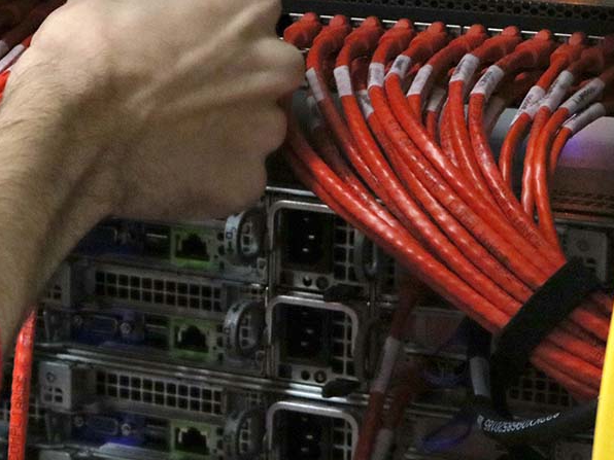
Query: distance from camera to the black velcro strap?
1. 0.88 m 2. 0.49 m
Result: 1
